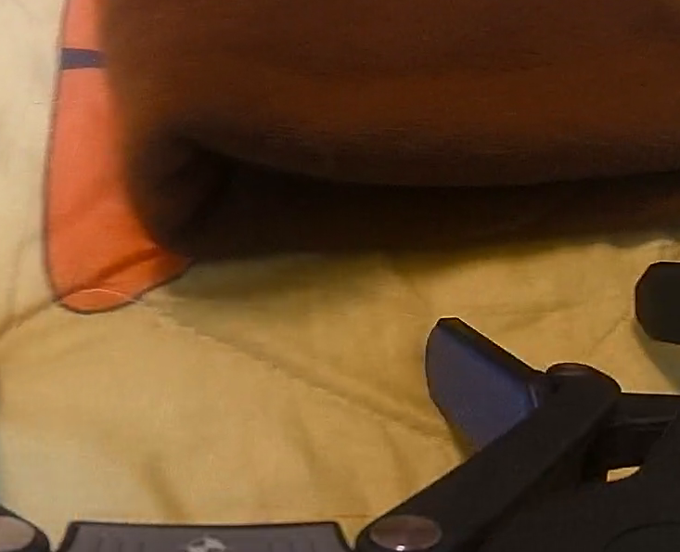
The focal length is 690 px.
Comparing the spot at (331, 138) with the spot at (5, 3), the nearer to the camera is the spot at (331, 138).
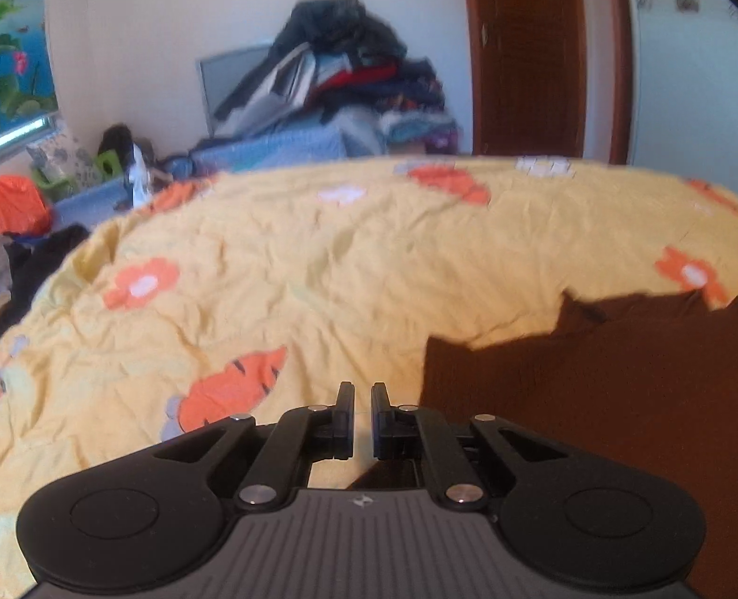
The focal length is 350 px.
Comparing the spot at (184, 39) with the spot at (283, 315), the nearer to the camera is the spot at (283, 315).
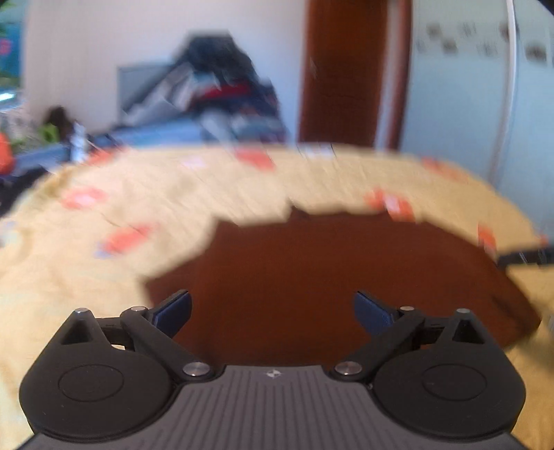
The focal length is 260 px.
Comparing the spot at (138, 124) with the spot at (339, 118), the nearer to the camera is the spot at (138, 124).
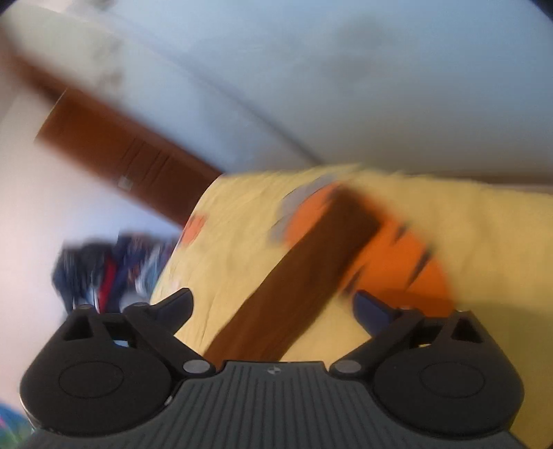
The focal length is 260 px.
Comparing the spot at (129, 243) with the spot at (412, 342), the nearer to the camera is the spot at (412, 342).
